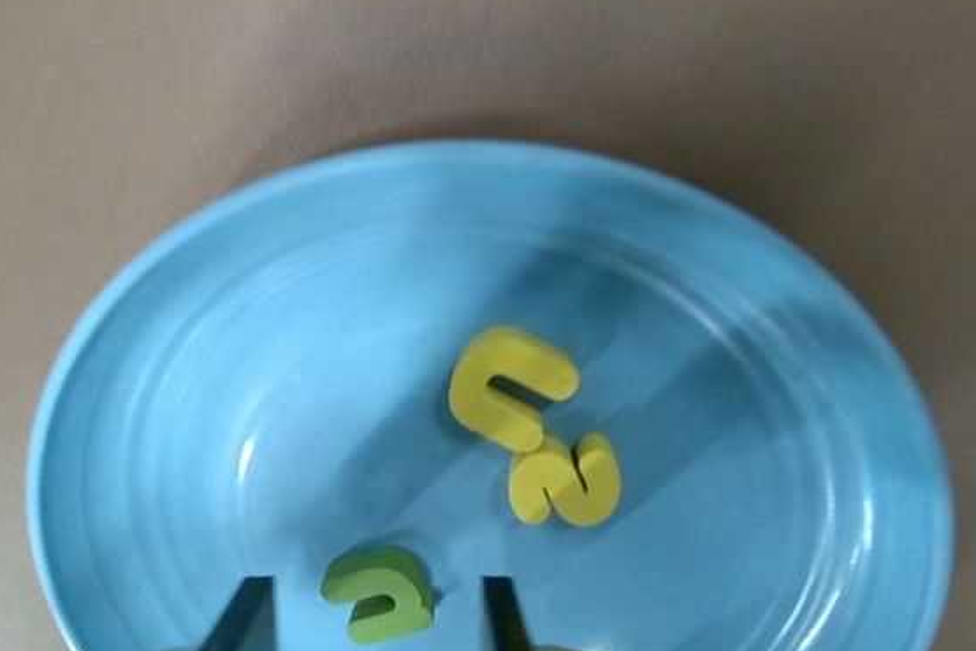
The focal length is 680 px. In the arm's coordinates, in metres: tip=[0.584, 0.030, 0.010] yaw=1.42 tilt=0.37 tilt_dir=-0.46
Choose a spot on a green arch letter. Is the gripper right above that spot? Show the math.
Green arch letter: at (378, 593)
Going straight down, the gripper lands at: (378, 602)
Offset right in the picture ≈ -0.001 m
Offset up in the picture ≈ -0.002 m
Picture right, in the arm's axes = (cos(yaw), sin(yaw)) = (cos(1.42), sin(1.42)) = (0.150, 0.989)
Picture up, in the arm's axes = (-sin(yaw), cos(yaw)) = (-0.989, 0.150)
Move = offset right × picture right + offset up × picture up = -0.001 × (0.150, 0.989) + (-0.002) × (-0.989, 0.150) = (0.002, -0.001) m
Target = tip + move = (0.584, 0.030) + (0.002, -0.001) = (0.586, 0.029) m
Length of the move = √(0.002² + (-0.001)²) = 0.002 m
Lined up (within 0.02 m)? 0.002 < 0.02, so yes
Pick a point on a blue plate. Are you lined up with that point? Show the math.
Blue plate: at (167, 400)
Going straight down, the gripper lands at: (378, 602)
Offset right in the picture ≈ -0.045 m
Offset up in the picture ≈ 0.053 m
Picture right, in the arm's axes = (cos(yaw), sin(yaw)) = (cos(1.42), sin(1.42)) = (0.150, 0.989)
Picture up, in the arm's axes = (-sin(yaw), cos(yaw)) = (-0.989, 0.150)
Move = offset right × picture right + offset up × picture up = -0.045 × (0.150, 0.989) + 0.053 × (-0.989, 0.150) = (-0.059, -0.037) m
Target = tip + move = (0.584, 0.030) + (-0.059, -0.037) = (0.525, -0.007) m
Length of the move = √((-0.059)² + (-0.037)²) = 0.070 m
Lined up (within 0.02 m)? 0.070 ≥ 0.02, so no
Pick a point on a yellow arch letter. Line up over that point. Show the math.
Yellow arch letter: at (479, 387)
Going straight down, the gripper lands at: (378, 602)
Offset right in the picture ≈ 0.023 m
Offset up in the picture ≈ 0.060 m
Picture right, in the arm's axes = (cos(yaw), sin(yaw)) = (cos(1.42), sin(1.42)) = (0.150, 0.989)
Picture up, in the arm's axes = (-sin(yaw), cos(yaw)) = (-0.989, 0.150)
Move = offset right × picture right + offset up × picture up = 0.023 × (0.150, 0.989) + 0.060 × (-0.989, 0.150) = (-0.056, 0.032) m
Target = tip + move = (0.584, 0.030) + (-0.056, 0.032) = (0.528, 0.062) m
Length of the move = √((-0.056)² + 0.032²) = 0.064 m
Lined up before the move (within 0.02 m)? 0.064 ≥ 0.02, so no
